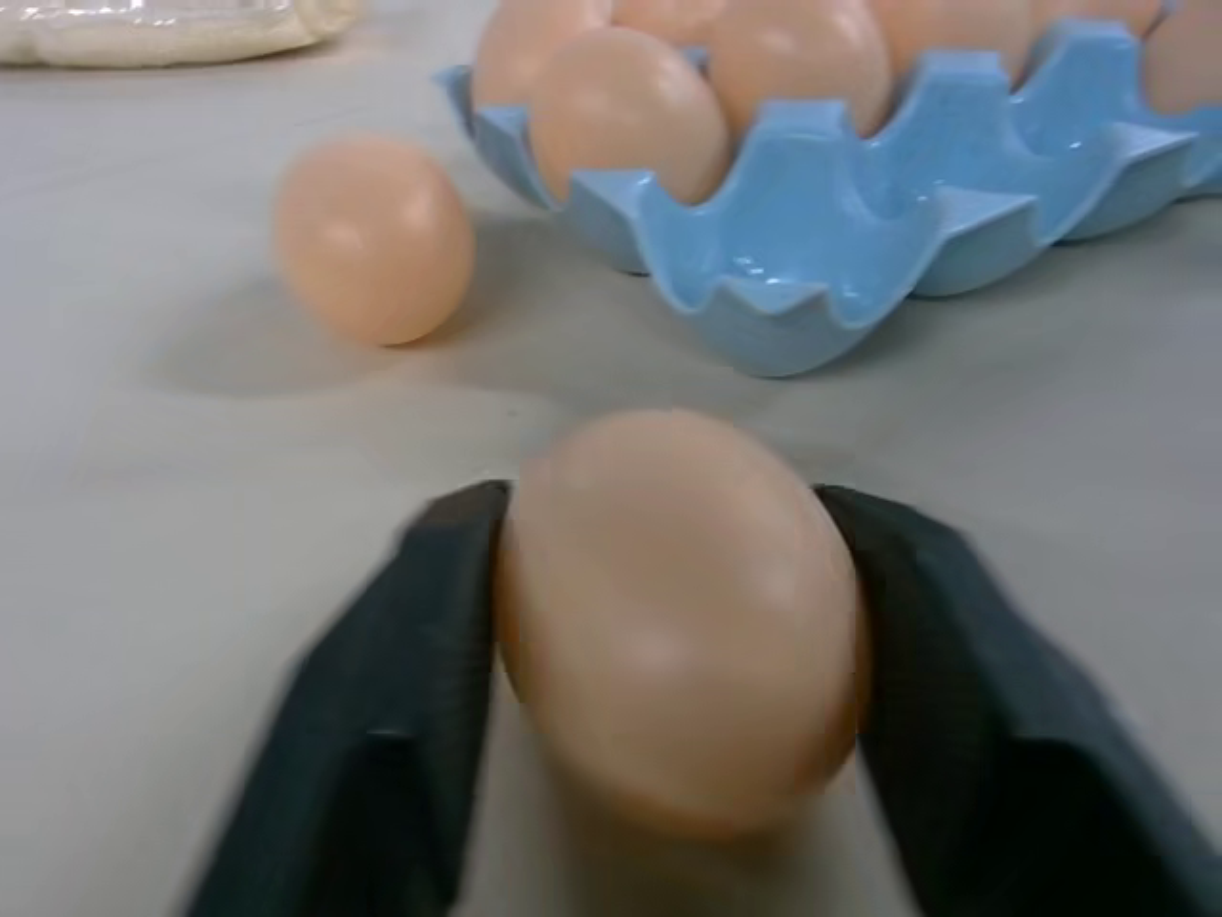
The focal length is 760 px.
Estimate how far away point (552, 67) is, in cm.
14.7
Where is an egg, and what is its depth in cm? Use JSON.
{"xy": [667, 610], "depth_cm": 7.4}
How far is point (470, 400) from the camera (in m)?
0.150
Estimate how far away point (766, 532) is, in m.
0.079
